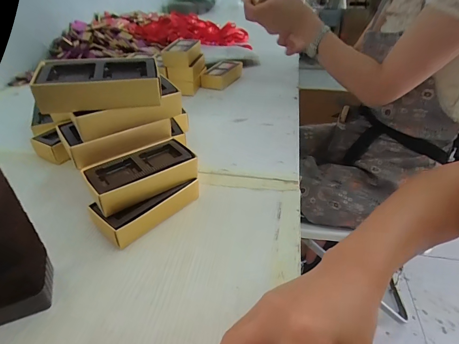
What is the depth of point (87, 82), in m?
0.288
